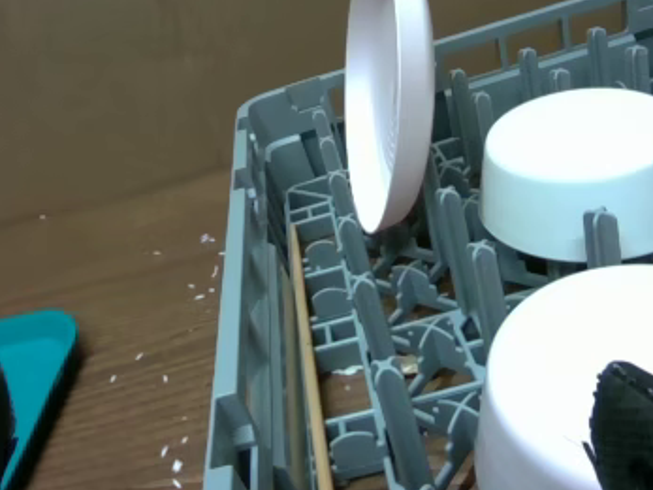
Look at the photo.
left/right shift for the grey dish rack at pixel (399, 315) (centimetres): right by 6
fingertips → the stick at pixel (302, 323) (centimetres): 27
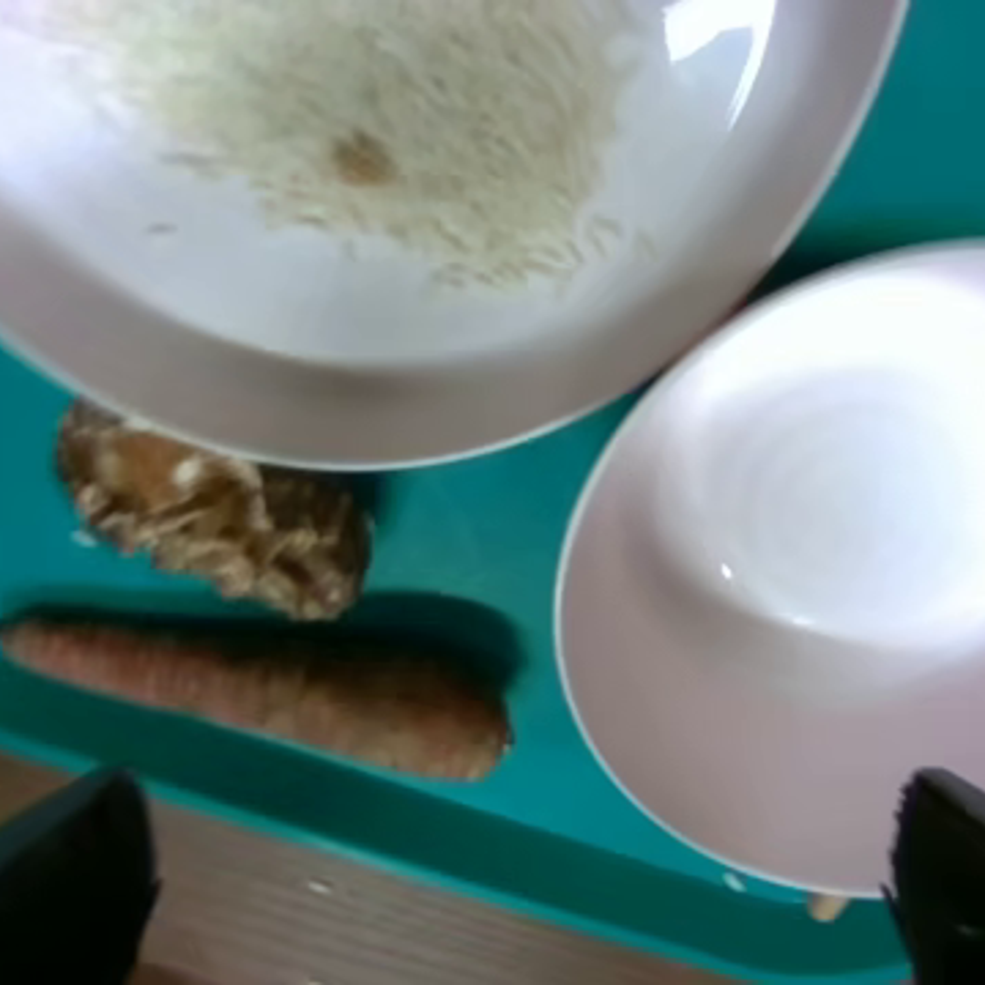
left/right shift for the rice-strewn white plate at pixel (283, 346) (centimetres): left by 5
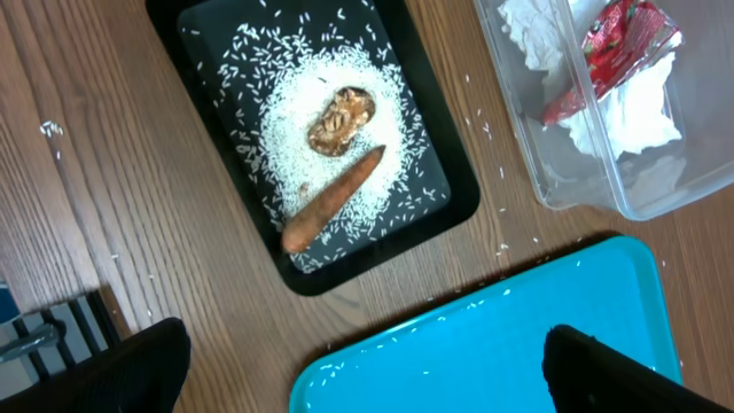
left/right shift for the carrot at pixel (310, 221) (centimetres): left by 5
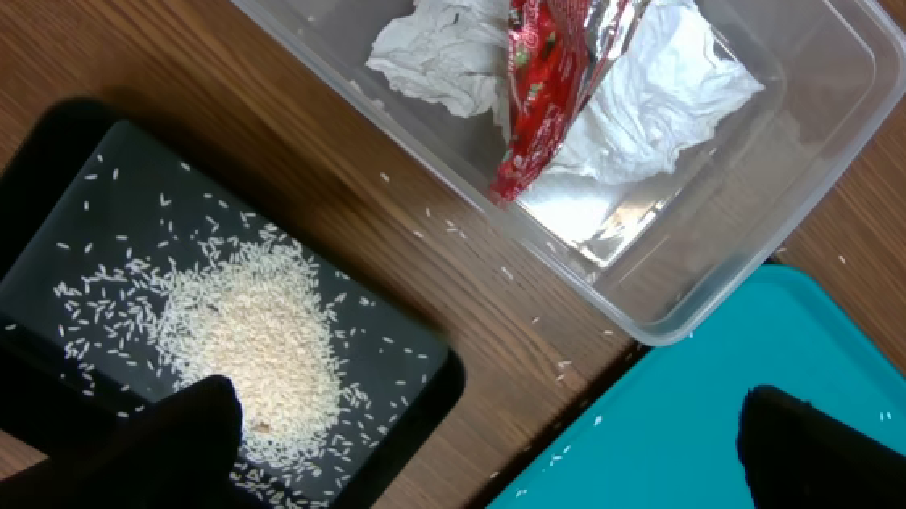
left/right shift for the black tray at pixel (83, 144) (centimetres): left by 24
